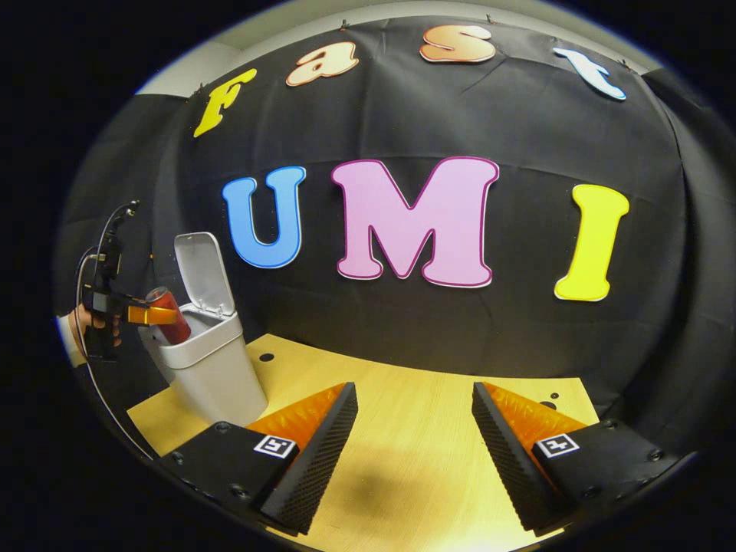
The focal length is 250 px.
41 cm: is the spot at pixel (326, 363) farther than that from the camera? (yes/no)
yes
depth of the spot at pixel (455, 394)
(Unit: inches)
20.1 in
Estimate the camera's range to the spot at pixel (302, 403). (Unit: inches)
4.5 in
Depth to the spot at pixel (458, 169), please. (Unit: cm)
38.1 cm
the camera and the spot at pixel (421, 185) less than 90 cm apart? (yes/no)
yes
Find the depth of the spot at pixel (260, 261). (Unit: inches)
26.1 in
